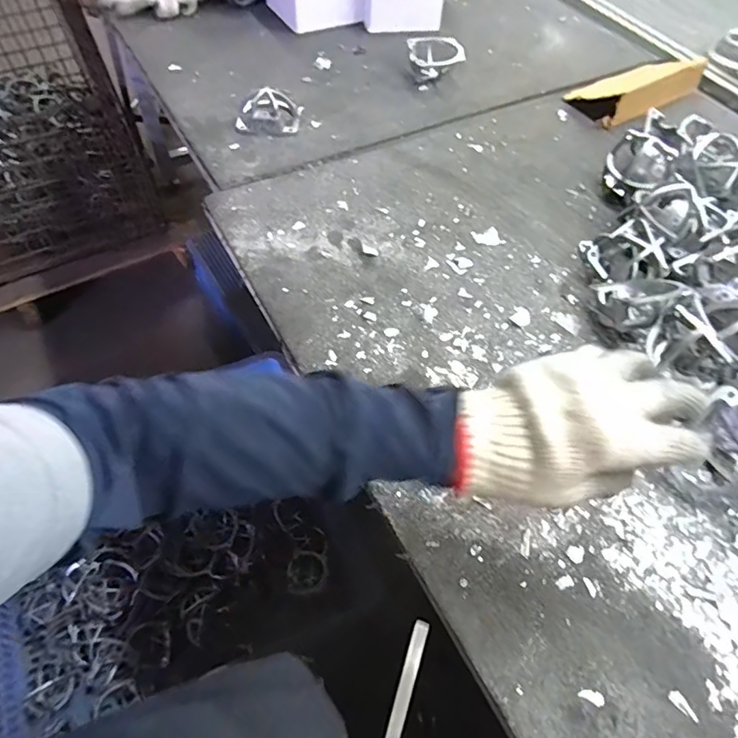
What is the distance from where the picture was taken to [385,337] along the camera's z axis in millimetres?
536

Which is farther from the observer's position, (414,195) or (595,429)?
(414,195)

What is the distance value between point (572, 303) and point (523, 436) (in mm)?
280

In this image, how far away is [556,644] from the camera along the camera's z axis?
1.243 ft

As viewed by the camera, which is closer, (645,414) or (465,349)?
(645,414)

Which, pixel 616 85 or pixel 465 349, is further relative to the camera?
pixel 616 85

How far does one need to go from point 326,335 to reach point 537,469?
0.27 m

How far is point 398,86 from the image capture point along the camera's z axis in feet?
2.69

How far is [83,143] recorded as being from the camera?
1231 mm

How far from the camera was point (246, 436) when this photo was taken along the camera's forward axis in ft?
1.05

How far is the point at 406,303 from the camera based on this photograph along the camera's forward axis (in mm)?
563

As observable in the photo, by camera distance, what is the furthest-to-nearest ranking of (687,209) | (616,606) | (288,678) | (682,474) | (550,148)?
(550,148) > (687,209) > (288,678) > (682,474) > (616,606)

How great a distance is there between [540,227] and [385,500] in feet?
1.32

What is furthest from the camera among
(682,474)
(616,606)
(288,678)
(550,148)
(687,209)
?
(550,148)

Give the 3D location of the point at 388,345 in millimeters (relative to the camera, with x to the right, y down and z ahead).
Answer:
(20, -24, 529)

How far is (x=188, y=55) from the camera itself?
2.686ft

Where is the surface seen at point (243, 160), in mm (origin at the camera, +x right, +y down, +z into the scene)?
(-161, -269, 680)

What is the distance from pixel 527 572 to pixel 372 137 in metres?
0.59

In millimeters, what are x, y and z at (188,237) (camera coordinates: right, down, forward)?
(-505, -370, 1481)

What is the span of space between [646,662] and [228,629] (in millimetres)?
833

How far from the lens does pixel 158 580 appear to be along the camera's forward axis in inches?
40.27

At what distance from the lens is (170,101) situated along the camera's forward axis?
2.433 feet

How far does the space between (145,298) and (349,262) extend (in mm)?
1120
